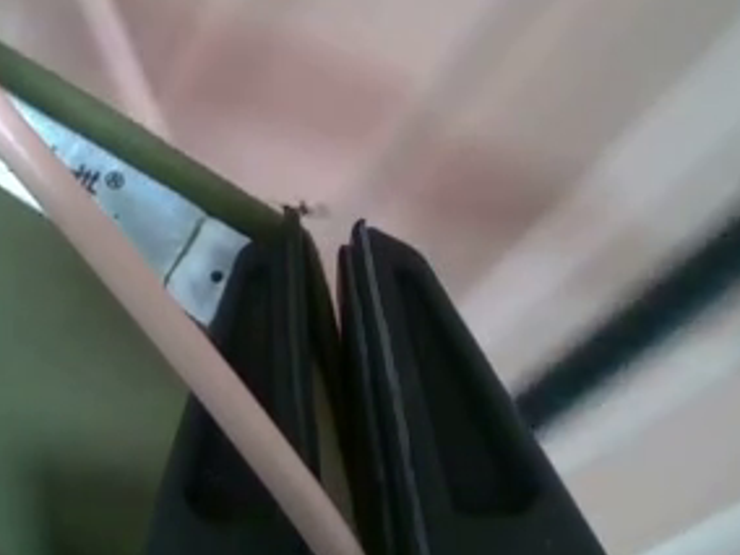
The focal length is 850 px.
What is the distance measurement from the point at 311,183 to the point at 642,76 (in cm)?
20.4

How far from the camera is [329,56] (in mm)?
481

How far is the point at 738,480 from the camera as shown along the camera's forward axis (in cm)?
77.6

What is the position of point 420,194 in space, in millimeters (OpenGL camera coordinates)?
(31, 53, -554)

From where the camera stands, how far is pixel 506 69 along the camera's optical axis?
480 millimetres

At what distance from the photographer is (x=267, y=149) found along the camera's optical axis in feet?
1.771

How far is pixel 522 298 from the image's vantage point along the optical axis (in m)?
0.622

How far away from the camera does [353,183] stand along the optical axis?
554 mm

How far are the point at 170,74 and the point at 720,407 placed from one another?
0.497 m

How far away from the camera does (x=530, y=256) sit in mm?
595

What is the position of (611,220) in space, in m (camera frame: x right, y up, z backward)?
(0.153, 0.036, -0.566)

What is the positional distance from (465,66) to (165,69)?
0.177 metres

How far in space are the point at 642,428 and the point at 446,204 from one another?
29.3cm

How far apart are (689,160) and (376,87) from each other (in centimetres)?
19.3

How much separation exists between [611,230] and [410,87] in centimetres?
17.6

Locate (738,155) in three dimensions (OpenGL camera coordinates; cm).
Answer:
(21.4, 7.1, -52.4)

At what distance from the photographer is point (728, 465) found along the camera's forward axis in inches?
29.94

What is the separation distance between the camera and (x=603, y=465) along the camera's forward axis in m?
0.762
